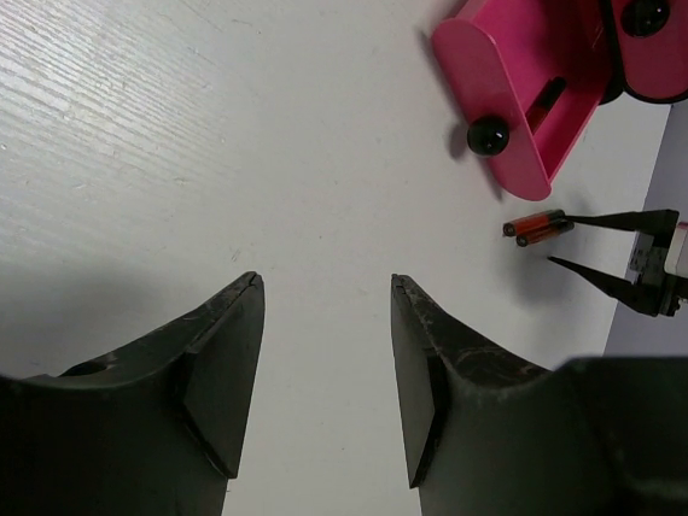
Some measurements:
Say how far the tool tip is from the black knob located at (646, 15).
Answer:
336 mm.
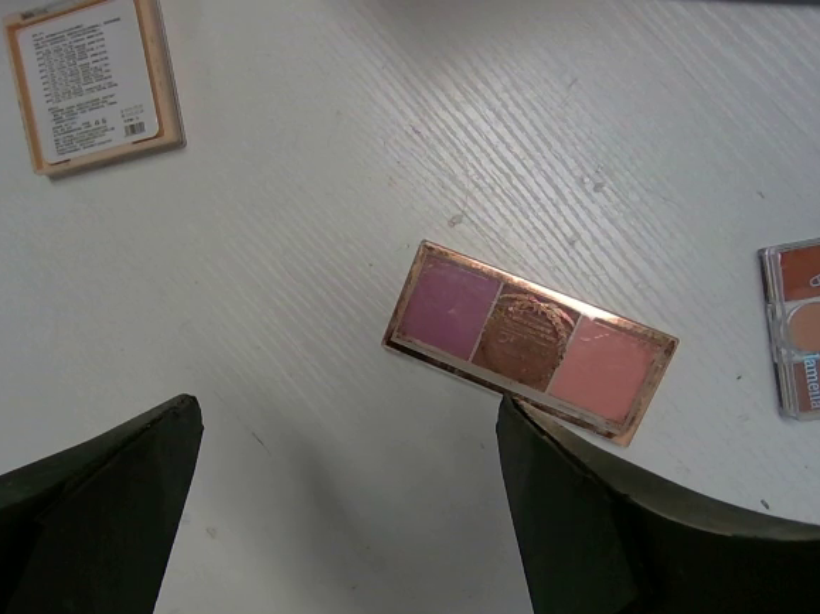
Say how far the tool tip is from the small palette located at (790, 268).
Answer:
176 mm.
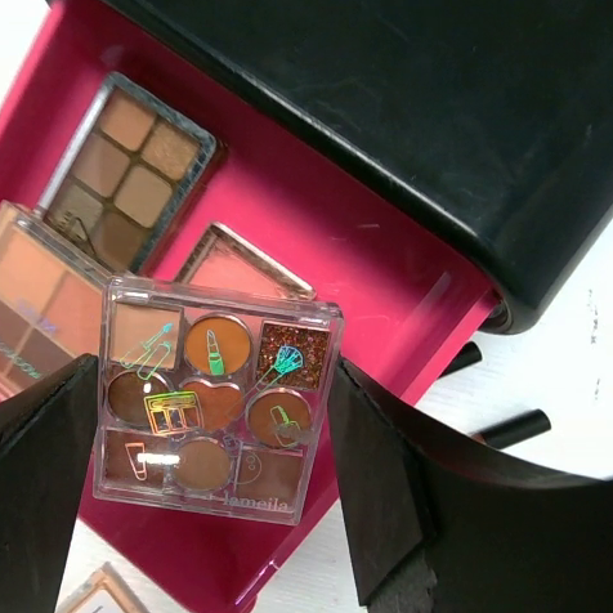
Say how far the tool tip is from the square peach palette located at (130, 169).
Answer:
89 mm.
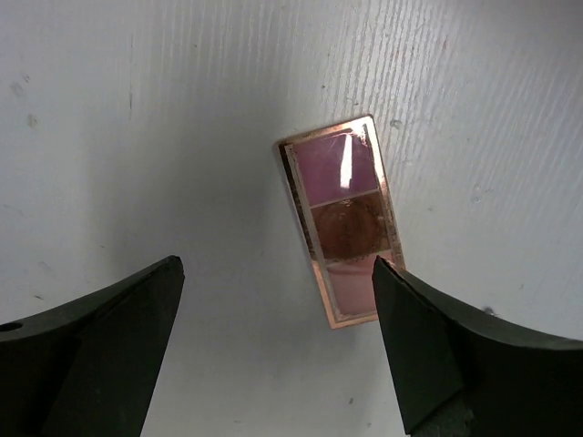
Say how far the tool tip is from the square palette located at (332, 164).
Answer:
58 mm.
